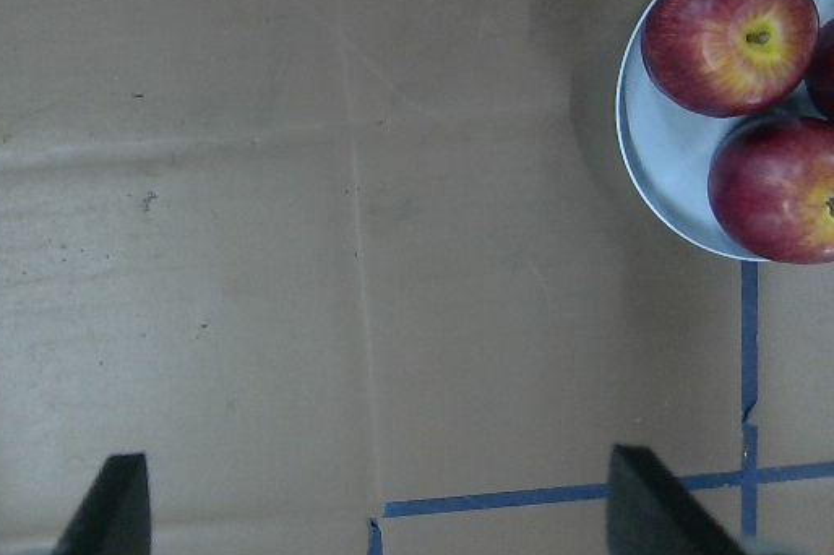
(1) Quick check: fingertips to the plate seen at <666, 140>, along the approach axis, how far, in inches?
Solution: 10.9in.
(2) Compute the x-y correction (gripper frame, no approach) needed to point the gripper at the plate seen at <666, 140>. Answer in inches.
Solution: Right: 7.4in, then up: 2.6in.
